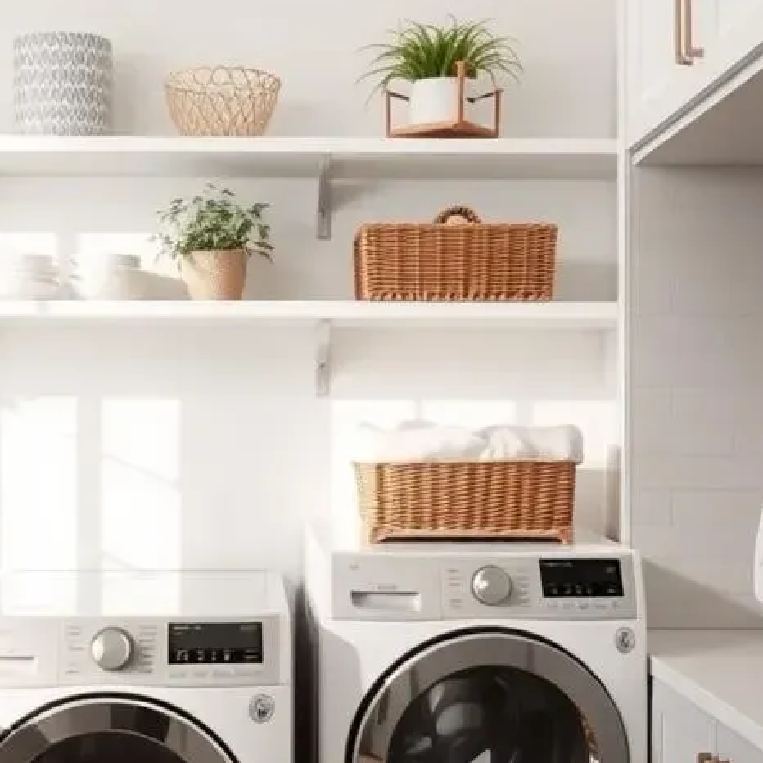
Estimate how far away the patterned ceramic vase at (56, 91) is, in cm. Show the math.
Opposite edges: (62, 31), (62, 138)
Actual span ≈ 22.6 cm
Apparent span = 138 − 31 = 107 px
Focal length ≈ 1460 px
Depth = focal length × actual span ÷ apparent span = 1460 × 22.6 ÷ 107 = 308.4 cm
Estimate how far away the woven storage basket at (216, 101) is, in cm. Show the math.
Opposite edges: (165, 100), (279, 100)
Actual span ≈ 24.3 cm
Apparent span = 279 − 165 = 114 px
Depth = focal length × actual span ÷ apparent span = 1460 × 24.3 ÷ 114 = 311.2 cm
